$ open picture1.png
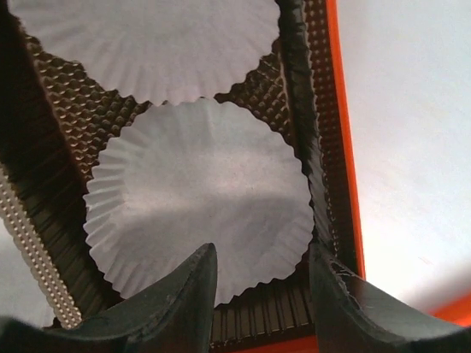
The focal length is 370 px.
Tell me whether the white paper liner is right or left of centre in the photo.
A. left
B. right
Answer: A.
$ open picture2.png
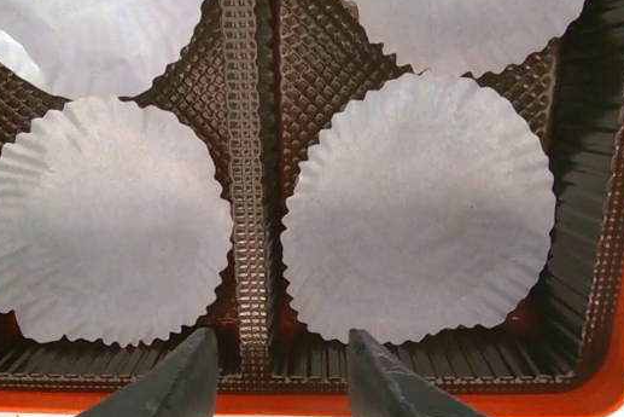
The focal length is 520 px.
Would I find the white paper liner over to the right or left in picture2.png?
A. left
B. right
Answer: B.
